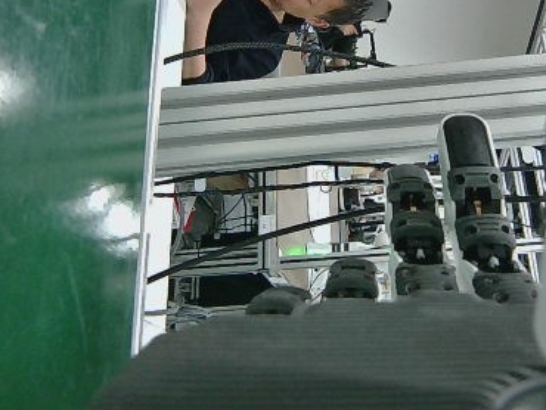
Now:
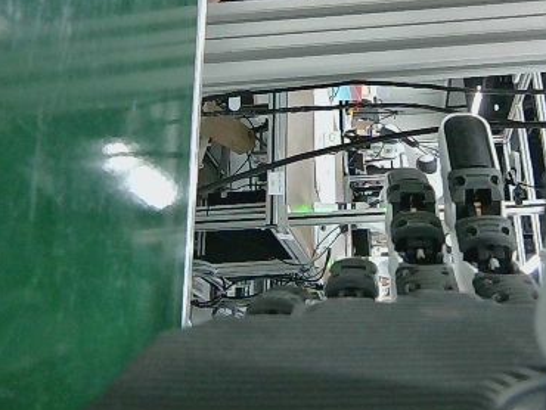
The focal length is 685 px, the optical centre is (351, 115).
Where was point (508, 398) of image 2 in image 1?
on the gripper
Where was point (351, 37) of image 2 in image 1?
[328, 118]
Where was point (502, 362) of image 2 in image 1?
on the gripper
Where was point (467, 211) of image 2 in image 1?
on the gripper
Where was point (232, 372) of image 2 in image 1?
on the gripper
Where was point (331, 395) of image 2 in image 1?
on the gripper
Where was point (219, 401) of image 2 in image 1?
on the gripper
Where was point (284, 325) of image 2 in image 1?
on the gripper
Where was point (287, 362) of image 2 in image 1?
on the gripper
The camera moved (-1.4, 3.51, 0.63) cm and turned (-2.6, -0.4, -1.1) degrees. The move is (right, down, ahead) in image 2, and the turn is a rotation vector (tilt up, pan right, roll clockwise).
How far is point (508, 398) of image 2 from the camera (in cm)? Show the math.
Same point in image 1: it moves with the camera, so can't triangulate
Depth by eye: about 7.5 cm
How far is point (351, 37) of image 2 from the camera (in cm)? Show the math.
Same point in image 1: (328, 118)
Lens distortion: small
With the camera's turn undone = (328, 118) rotated by (2.6, 0.4, 1.1) degrees = (333, 87)
Disparity in y = 87 - 37 = 50 px
Pixels from centre = 87 - 115 = -28 px
Depth = (focal length * move down - pixels from centre * move ahead) / disparity = (685 * 3.51 - (-28) * 0.63) / 50 = (2404.35 - (-17.64)) / 50 = 2421.99 / 50 = 48.4 cm
